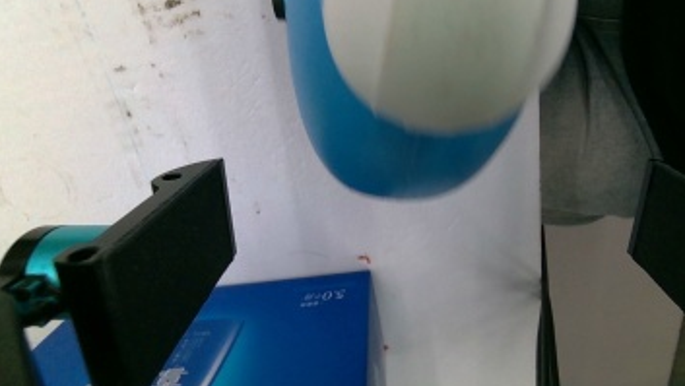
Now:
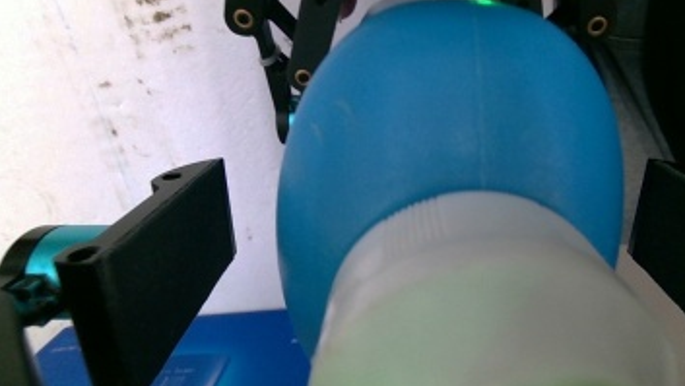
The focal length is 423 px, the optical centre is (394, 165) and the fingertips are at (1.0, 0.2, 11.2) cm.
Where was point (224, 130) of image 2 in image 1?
[232, 110]
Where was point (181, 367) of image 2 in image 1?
[199, 330]
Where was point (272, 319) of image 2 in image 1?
[284, 288]
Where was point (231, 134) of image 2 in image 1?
[240, 114]
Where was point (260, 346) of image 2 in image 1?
[273, 312]
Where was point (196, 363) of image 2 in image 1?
[214, 327]
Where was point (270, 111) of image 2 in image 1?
[276, 90]
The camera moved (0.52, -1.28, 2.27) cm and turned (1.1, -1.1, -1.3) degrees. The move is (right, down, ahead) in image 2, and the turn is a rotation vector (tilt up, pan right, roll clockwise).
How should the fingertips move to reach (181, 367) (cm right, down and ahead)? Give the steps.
In image 1: (199, 330)
Lens distortion: small
Corrected for the turn = (199, 330) rotated by (-1.1, 1.1, 1.3) degrees = (204, 334)
Shift in y = 334 - 367 = -33 px
Pixels from centre = 334 - 165 = 169 px
Depth = (focal length · move down - pixels from centre · move ahead) / shift = (423 · (-1.28) - 169 · 2.27) / (-33) = (-541.44 - 383.63) / (-33) = -925.07 / (-33) = 28.0 cm
Right of the camera ≈ -14.2 cm
Down from the camera ≈ 13.6 cm
Offset = (right, down, depth) - fingertips = (-14.2, 13.6, 28.0) - (1.0, 0.2, 11.2) = (-15.2, 13.4, 16.8) cm
Would closing now pinch that exact spot? no
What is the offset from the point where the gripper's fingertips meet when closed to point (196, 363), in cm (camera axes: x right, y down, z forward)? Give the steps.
In image 1: (214, 327)
Lens distortion: small
Corrected for the turn = (214, 327) rotated by (-1.1, 1.1, 1.3) degrees = (219, 331)
Shift in y = 331 - 363 = -32 px
Pixels from centre = 331 - 165 = 166 px
Depth = (focal length · move down - pixels from centre · move ahead) / shift = (423 · (-1.28) - 166 · 2.27) / (-32) = (-541.44 - 376.82) / (-32) = -918.26 / (-32) = 28.7 cm
Right of the camera ≈ -13.5 cm
Down from the camera ≈ 13.6 cm
Offset = (right, down, depth) - fingertips = (-13.5, 13.6, 28.7) - (1.0, 0.2, 11.2) = (-14.5, 13.4, 17.5) cm
Would closing now pinch that exact spot? no
